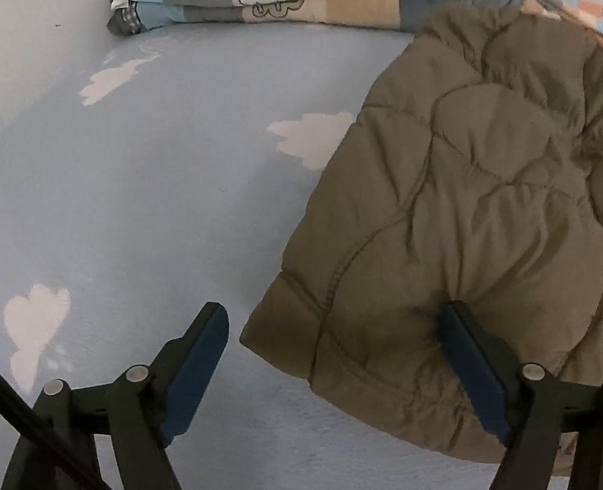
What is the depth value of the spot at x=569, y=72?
Around 13.9 cm.
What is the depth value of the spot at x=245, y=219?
Around 23.5 cm.
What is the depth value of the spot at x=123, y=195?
Around 26.3 cm.
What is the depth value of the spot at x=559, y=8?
Around 27.2 cm.
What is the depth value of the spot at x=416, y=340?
Around 10.7 cm.
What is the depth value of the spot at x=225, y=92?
Around 34.0 cm.
